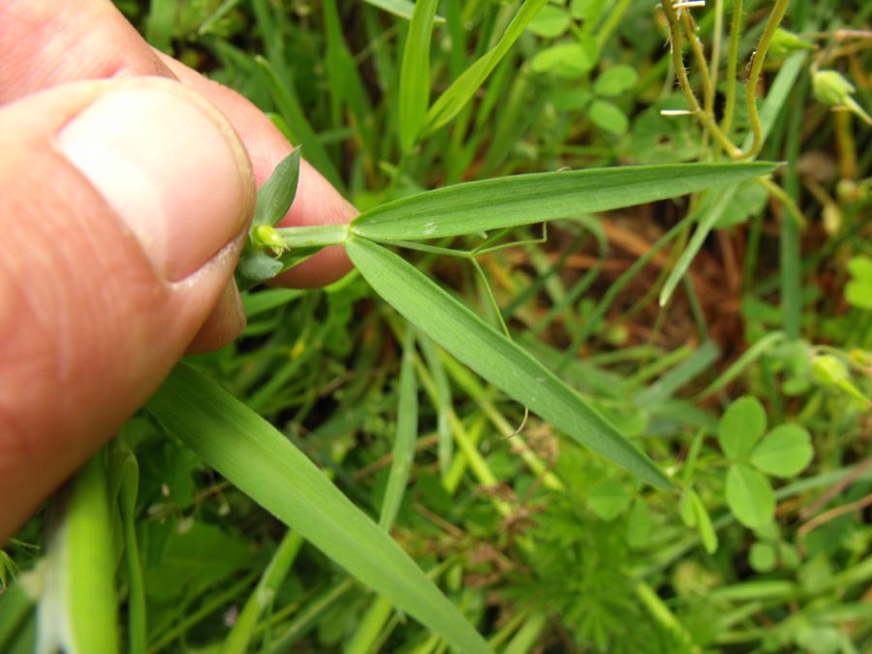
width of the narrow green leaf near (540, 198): 0.2 inches.
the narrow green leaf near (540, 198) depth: 4.1 inches.
